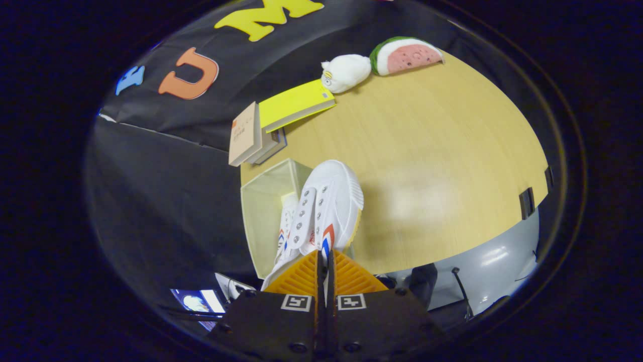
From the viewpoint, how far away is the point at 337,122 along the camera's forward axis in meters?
0.471

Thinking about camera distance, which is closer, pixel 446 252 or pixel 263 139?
pixel 446 252

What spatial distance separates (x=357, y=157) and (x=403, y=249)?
0.279 metres

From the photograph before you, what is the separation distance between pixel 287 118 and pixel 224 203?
747mm

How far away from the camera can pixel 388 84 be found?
0.394 meters

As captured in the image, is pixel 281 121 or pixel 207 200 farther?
pixel 207 200

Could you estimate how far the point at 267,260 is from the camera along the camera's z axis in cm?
34.0

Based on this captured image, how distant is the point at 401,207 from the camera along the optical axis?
0.325 metres

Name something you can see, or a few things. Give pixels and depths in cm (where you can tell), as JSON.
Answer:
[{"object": "open storage box", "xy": [261, 211], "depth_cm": 39.4}, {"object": "white shoe", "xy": [329, 201]}]

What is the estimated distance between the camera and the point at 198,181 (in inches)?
28.67

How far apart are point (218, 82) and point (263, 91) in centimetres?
23.6

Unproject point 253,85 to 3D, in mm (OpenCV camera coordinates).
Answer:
(-317, -501, 523)

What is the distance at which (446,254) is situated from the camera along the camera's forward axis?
23.6cm

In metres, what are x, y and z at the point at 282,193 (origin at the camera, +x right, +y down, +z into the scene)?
(-0.126, 0.028, 0.453)

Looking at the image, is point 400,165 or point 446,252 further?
point 400,165

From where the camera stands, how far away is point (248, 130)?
49.6 centimetres

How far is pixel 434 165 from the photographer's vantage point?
299mm

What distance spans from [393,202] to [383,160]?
11.7 cm
